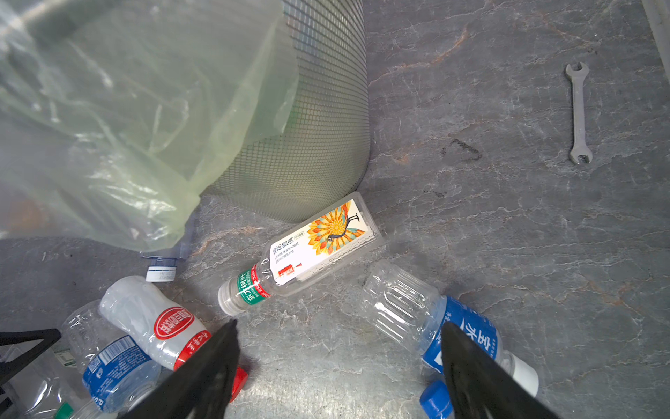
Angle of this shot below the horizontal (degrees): 70
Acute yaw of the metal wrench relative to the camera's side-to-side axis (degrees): 77
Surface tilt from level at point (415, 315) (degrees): 2
